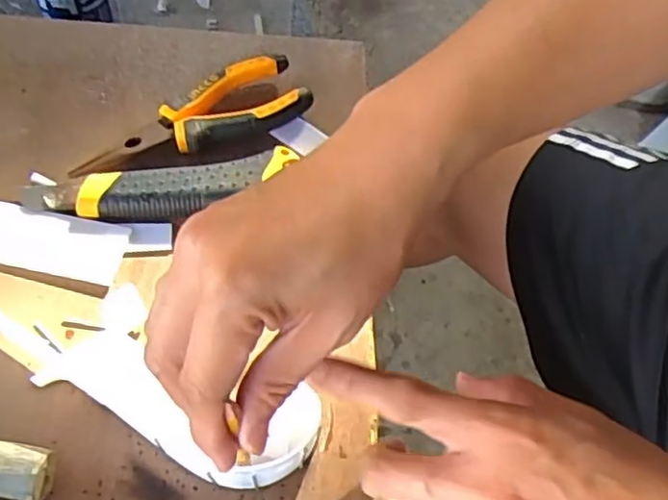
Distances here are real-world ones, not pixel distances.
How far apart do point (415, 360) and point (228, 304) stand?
0.989 m

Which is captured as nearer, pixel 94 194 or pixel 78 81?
pixel 94 194

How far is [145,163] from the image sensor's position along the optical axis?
0.420m

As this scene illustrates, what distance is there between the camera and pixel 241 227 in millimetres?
251

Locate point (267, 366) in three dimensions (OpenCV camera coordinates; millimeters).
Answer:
(-27, 47, 272)

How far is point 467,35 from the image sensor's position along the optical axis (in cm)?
29.4

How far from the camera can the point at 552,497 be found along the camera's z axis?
26.2 centimetres

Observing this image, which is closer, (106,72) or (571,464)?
(571,464)

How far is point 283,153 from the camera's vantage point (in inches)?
16.79

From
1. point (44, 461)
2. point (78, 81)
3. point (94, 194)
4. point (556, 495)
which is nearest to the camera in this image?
point (556, 495)

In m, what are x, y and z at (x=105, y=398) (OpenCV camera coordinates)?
(-0.117, 0.076, 0.346)

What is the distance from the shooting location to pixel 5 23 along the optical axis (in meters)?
0.480

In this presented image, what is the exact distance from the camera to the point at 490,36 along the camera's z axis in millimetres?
286

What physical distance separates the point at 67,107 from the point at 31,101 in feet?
0.079

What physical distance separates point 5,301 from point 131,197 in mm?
91

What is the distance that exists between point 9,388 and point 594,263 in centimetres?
36.9

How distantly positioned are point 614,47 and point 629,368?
224 millimetres

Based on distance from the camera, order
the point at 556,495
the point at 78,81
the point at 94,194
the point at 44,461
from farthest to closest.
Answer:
the point at 78,81
the point at 94,194
the point at 44,461
the point at 556,495

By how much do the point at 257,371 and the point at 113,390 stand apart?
0.371ft

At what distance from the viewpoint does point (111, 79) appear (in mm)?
467

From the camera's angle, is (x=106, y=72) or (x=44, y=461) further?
(x=106, y=72)

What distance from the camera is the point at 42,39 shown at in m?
0.474

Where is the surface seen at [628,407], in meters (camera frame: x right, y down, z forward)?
(0.187, 0.100, 0.430)
